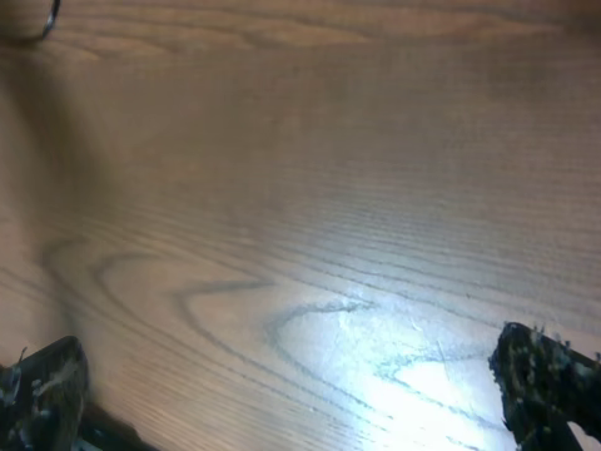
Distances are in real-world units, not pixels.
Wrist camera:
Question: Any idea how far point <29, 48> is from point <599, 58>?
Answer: 50.8cm

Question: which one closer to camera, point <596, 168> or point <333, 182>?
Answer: point <596, 168>

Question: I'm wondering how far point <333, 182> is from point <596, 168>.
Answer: 15.3cm

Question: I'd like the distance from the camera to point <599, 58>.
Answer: 22.4cm

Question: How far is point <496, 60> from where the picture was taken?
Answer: 24.4cm

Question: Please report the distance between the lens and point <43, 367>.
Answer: 7.6cm

